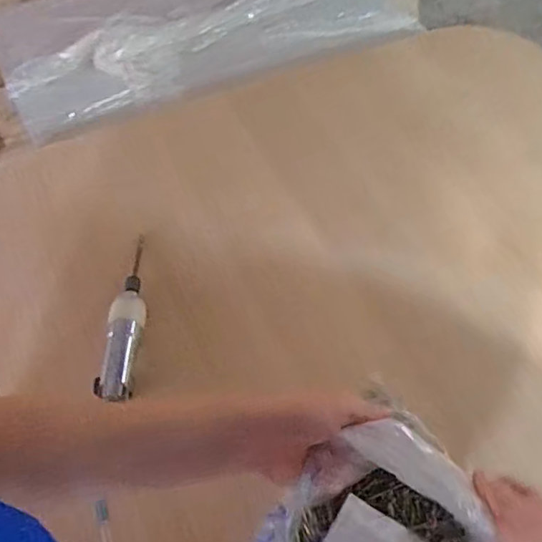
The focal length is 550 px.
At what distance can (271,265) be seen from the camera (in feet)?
2.472

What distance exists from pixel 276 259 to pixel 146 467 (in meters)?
0.397

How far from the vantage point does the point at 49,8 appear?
3.659 ft

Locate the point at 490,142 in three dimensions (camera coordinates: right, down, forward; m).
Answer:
(0.361, -0.207, 0.902)

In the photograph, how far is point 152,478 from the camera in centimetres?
41.0

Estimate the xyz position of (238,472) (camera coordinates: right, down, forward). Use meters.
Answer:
(-0.025, 0.155, 0.415)

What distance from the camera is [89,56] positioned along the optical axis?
3.342ft

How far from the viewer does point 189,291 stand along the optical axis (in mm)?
743

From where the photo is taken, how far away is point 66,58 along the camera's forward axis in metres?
1.004

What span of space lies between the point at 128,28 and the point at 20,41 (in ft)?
0.768

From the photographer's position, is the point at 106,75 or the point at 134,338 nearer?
the point at 134,338

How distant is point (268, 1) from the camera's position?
117.4cm

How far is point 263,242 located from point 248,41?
1.779ft

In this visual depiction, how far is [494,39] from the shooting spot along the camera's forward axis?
0.972 metres

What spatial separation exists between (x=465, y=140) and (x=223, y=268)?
457 millimetres

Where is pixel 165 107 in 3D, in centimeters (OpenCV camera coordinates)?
(-18.8, -29.0, 103.6)

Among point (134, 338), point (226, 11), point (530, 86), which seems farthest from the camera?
point (226, 11)

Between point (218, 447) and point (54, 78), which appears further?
point (54, 78)

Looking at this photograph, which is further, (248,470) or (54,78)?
(54,78)

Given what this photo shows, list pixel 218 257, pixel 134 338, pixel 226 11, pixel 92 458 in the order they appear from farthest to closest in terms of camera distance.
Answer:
1. pixel 226 11
2. pixel 218 257
3. pixel 134 338
4. pixel 92 458

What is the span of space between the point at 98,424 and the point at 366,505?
0.721ft

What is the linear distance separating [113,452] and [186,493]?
2.69 inches

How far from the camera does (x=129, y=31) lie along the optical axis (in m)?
1.037
